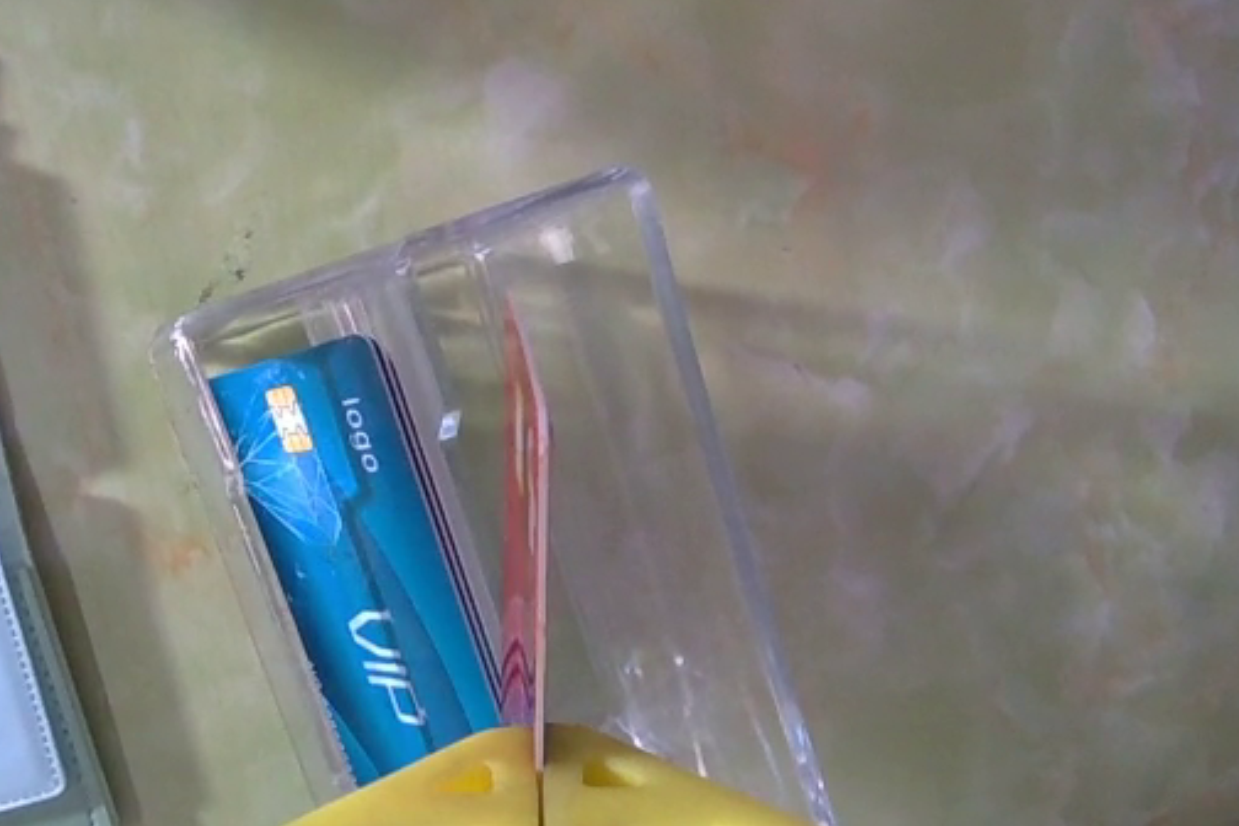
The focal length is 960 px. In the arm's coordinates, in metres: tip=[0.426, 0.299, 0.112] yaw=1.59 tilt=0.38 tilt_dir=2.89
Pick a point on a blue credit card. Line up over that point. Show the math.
Blue credit card: pixel (342, 571)
Spot straight below the gripper: (483, 553)
Offset right in the image ≈ -0.023 m
Offset up in the image ≈ 0.007 m
Image right, in the arm's axes = (cos(yaw), sin(yaw)) = (cos(1.59), sin(1.59)) = (-0.019, 1.000)
Image up, in the arm's axes = (-sin(yaw), cos(yaw)) = (-1.000, -0.019)
Move = offset right * image right + offset up * image up = -0.023 * (-0.019, 1.000) + 0.007 * (-1.000, -0.019) = (-0.007, -0.023) m
New position = tip + move = (0.426, 0.299) + (-0.007, -0.023) = (0.419, 0.276) m
Length of the move = sqrt((-0.007)^2 + (-0.023)^2) = 0.024 m
Lined up to begin with (within 0.02 m)? 0.024 >= 0.02, so no
